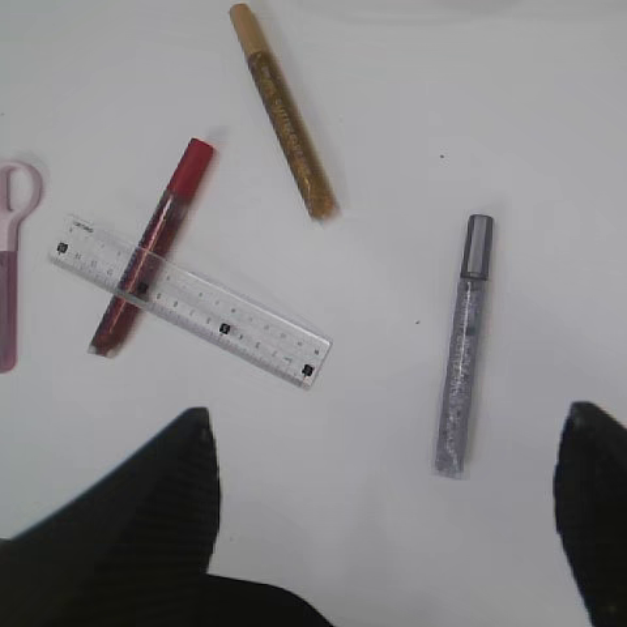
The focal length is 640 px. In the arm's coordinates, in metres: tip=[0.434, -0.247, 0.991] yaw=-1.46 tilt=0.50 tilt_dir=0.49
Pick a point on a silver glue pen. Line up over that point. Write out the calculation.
Silver glue pen: pixel (463, 346)
Where the gripper would land: (453, 353)
Offset right in the picture ≈ 0.004 m
Offset up in the picture ≈ 0.004 m
Picture right, in the arm's axes = (cos(yaw), sin(yaw)) = (cos(-1.46), sin(-1.46)) = (0.111, -0.994)
Picture up, in the arm's axes = (-sin(yaw), cos(yaw)) = (0.994, 0.111)
Move = offset right × picture right + offset up × picture up = 0.004 × (0.111, -0.994) + 0.004 × (0.994, 0.111) = (0.004, -0.004) m
Goal = tip + move = (0.434, -0.247) + (0.004, -0.004) = (0.438, -0.251) m
Length of the move = √(0.004² + (-0.004)²) = 0.006 m
Lined up already (within 0.02 m)? 0.006 < 0.02, so yes
